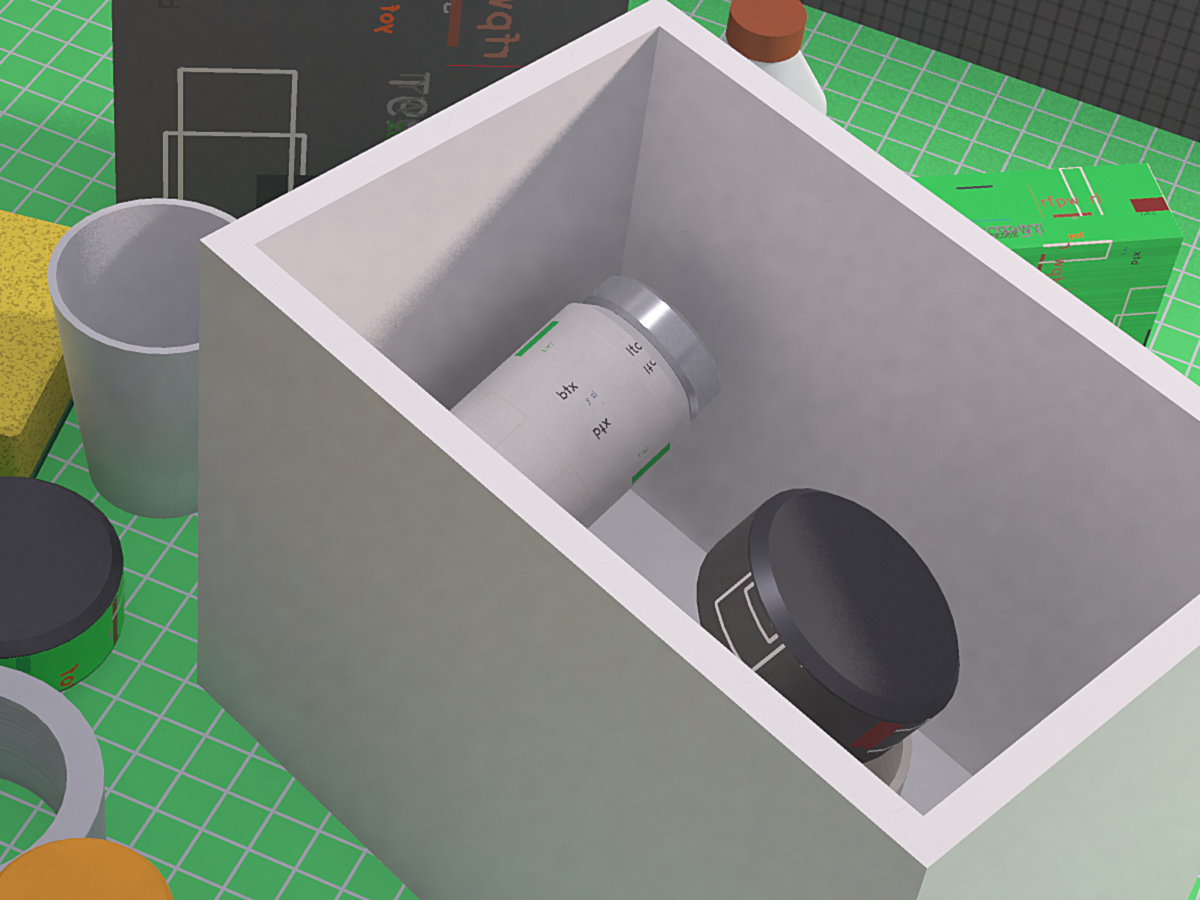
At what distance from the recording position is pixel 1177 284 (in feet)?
4.052

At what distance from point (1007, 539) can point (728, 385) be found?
130 millimetres

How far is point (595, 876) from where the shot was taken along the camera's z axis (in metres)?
0.878

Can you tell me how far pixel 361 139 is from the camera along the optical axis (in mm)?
1134

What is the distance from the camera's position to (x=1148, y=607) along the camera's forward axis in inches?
36.32

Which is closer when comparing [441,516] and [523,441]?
[441,516]

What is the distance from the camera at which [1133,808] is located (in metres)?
0.863

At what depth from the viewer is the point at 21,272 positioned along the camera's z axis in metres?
1.107

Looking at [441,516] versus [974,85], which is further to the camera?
[974,85]

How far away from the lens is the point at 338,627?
3.041ft

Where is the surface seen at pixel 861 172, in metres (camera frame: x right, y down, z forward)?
(0.085, -0.090, 0.926)

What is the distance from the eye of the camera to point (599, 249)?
1029mm

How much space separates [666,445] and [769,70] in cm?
19.6

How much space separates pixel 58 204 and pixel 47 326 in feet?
0.393

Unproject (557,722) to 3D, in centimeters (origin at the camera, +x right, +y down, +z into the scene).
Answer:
(-1.3, 8.1, 85.0)

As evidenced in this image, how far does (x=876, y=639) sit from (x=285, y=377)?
7.82 inches

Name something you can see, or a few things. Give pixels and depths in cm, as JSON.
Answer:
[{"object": "cup", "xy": [126, 386], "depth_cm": 101.8}]
